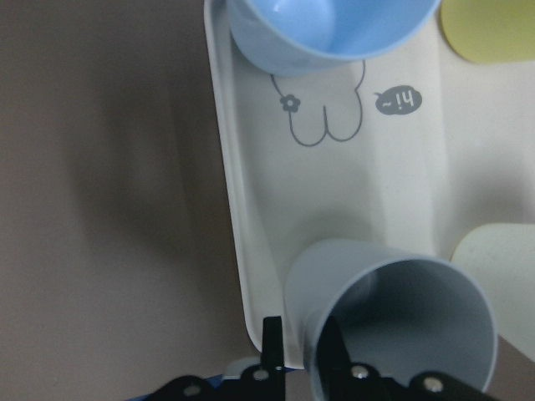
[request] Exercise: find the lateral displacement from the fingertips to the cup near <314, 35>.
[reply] My estimate is 1.1 centimeters right.
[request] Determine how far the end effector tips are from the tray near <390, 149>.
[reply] 12.2 centimeters from the fingertips.
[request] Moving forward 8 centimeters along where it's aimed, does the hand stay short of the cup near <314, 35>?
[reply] Nope.
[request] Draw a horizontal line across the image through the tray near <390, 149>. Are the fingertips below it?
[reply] Yep.
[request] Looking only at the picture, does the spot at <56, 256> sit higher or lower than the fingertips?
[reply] The spot at <56, 256> is higher in the picture.
